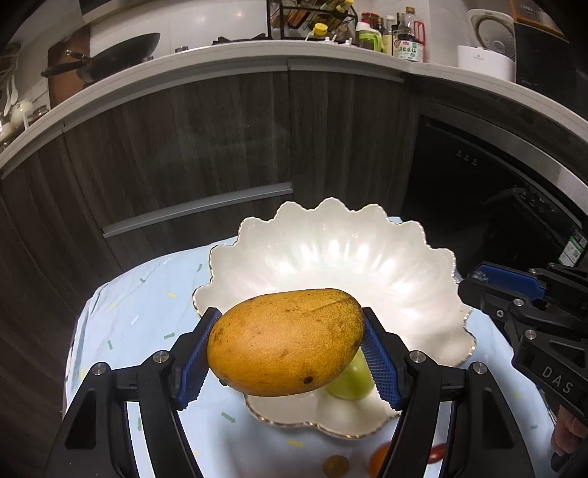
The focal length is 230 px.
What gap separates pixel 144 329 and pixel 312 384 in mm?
250

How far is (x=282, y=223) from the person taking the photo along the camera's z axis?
0.306m

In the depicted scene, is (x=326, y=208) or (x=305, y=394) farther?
(x=326, y=208)

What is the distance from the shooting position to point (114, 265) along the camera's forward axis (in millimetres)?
577

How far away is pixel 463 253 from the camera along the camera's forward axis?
0.542 meters

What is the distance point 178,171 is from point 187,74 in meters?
0.242

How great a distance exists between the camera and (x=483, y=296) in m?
0.101

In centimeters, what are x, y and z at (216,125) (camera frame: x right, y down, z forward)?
(-17.9, -26.8, 47.6)

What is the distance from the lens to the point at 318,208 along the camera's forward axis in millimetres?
320

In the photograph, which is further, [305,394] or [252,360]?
[305,394]

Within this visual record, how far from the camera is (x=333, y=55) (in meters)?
0.425

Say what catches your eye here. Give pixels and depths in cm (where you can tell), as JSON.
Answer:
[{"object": "light blue cloth", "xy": [140, 307], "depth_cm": 25.3}, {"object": "white scalloped bowl", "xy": [329, 250], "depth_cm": 31.5}, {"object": "small brown fruit", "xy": [335, 466]}, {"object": "yellow-orange mango", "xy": [286, 341], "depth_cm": 8.1}]

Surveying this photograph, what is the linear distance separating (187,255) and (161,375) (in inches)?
11.86

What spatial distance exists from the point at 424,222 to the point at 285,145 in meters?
0.502

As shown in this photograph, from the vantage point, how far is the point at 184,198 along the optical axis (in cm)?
55.6

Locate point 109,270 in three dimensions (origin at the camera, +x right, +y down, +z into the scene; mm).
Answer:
(-600, 93, 579)

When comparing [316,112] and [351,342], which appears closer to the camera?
[351,342]

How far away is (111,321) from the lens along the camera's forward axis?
0.227m
